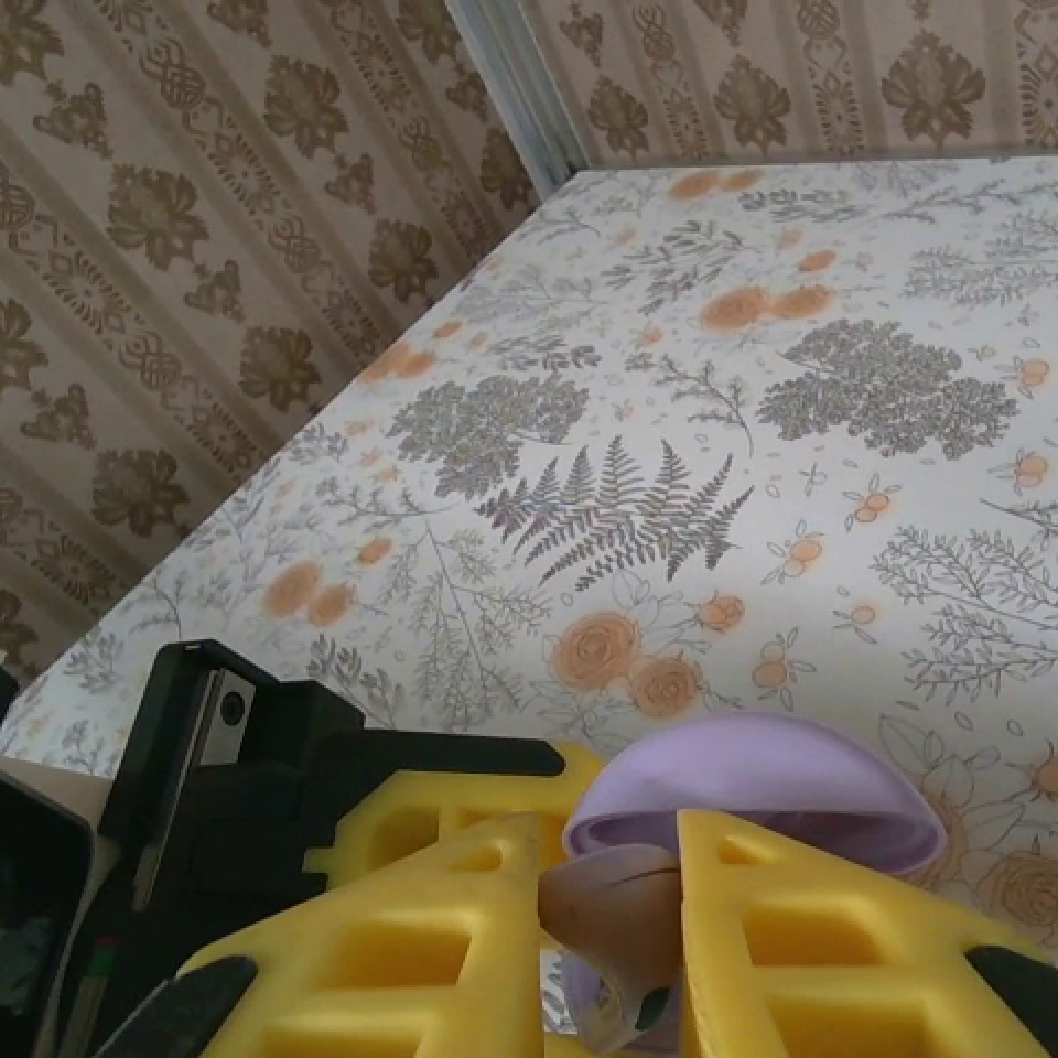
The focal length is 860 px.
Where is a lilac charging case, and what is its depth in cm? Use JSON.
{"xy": [774, 770], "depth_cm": 10.4}
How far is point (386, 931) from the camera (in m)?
0.071
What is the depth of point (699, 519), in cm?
40.1
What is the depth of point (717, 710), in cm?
32.9
